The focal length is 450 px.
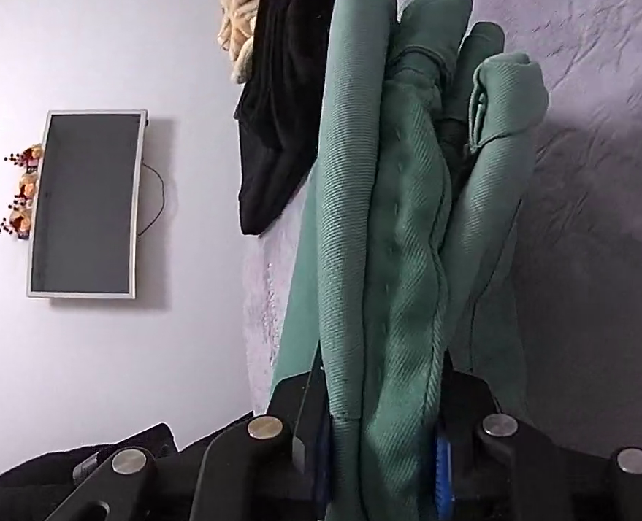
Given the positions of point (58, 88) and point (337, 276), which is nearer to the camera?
point (337, 276)

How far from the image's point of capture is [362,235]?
90mm

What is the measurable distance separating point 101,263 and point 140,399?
50.6 centimetres

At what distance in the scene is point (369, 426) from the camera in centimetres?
8.6

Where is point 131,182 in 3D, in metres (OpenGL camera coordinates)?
(-0.721, 0.278, -1.577)

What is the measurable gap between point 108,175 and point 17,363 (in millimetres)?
800

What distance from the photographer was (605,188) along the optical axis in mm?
161

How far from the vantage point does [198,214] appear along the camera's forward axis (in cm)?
168.2

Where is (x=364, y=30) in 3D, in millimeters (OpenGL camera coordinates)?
(9, 54, -95)

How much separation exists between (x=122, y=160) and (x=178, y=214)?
307mm

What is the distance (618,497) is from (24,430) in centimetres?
184.8

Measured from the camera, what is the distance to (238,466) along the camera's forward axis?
69 millimetres

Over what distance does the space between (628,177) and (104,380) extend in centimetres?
168.7

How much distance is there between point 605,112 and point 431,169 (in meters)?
0.13

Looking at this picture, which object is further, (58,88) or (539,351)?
(58,88)

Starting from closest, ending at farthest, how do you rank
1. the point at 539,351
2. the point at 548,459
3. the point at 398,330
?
1. the point at 548,459
2. the point at 398,330
3. the point at 539,351

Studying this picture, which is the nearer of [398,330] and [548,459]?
[548,459]

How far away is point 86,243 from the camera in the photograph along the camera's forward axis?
149.7cm

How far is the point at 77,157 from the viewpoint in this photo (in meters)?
1.53

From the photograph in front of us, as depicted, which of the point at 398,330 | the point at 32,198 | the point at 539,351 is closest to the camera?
the point at 398,330

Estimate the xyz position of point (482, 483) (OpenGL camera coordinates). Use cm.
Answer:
(2.6, -3.9, -6.6)

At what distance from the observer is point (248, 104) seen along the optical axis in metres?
0.52

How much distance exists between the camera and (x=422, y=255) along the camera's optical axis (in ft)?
0.29
